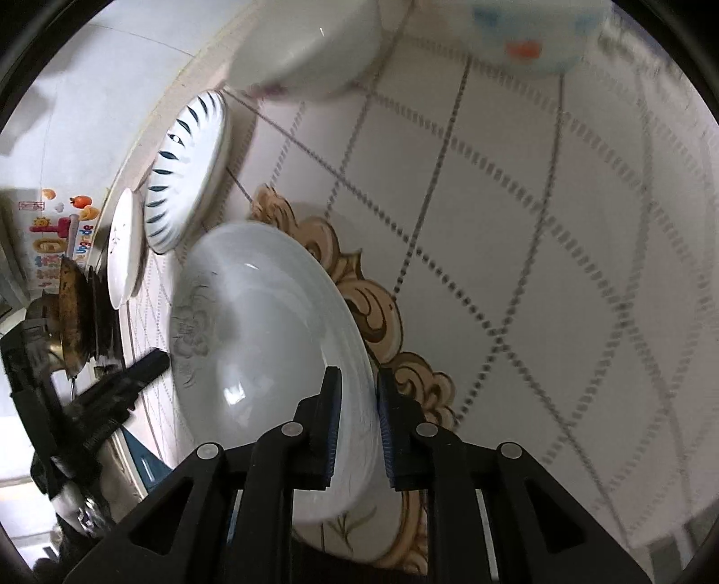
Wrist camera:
Prompt: Give the 3D distance separating the spot at (162, 195) and the spot at (553, 404). (Unit: centimetres)
Response: Approx. 43.5 cm.

Prompt: So how far away from us is the spot at (546, 357) in this picture, in centimetres?
Response: Approx. 10.9 cm.

Prompt: Work out how far the spot at (392, 458) is from the camera's viewpoint. (Unit: centimetres)
Response: Approx. 6.7 cm.

Prompt: In this picture, how far from the camera is the spot at (526, 119), in centimetres?
Response: Approx. 10.3 cm.

Prompt: Depth check: which is nearer the camera, the spot at (162, 195) or the spot at (553, 404)?
Response: The spot at (553, 404).

